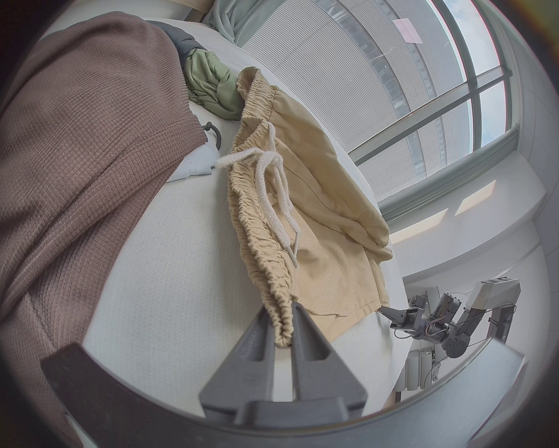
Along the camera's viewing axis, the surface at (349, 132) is 1.129 m out.
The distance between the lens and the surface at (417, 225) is 1.513 m.
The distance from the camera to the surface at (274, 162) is 0.119 m.
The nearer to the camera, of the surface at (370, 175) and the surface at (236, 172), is the surface at (236, 172).
